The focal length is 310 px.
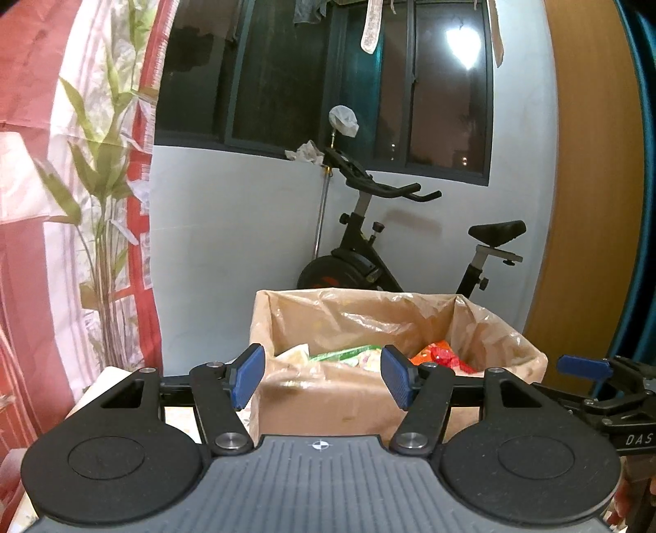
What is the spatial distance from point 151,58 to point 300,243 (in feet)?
4.033

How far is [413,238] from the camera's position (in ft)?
4.797

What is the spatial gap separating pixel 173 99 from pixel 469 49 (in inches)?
59.23

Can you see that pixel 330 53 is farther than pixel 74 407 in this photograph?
Yes

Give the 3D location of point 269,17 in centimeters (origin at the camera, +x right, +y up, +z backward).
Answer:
(-28.3, 142.5, -120.9)

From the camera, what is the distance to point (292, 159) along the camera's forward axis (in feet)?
5.043

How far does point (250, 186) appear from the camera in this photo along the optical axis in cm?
128.2

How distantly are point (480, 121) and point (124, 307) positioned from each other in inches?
63.80

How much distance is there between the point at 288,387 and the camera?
20.2 centimetres

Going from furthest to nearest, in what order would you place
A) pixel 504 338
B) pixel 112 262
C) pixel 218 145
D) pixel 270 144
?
pixel 270 144 > pixel 218 145 > pixel 112 262 > pixel 504 338

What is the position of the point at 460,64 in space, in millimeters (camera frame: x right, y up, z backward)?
(747, 1134, -1214)

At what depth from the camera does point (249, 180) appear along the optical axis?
1271 mm

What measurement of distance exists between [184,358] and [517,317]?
4.869 ft

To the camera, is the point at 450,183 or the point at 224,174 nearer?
the point at 224,174

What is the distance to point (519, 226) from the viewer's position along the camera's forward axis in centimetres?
92.1

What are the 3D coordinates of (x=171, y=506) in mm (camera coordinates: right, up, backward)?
(-26, -40, -37)

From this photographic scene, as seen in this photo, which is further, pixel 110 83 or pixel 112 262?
pixel 112 262

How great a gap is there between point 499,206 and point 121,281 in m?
1.426

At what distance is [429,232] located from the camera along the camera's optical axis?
140.8cm

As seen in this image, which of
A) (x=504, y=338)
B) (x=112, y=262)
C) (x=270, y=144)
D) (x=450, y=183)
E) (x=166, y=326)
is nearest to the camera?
(x=504, y=338)

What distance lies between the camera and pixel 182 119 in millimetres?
1069

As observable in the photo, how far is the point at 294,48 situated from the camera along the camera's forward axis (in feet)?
4.678

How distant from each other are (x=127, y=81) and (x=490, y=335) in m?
0.769
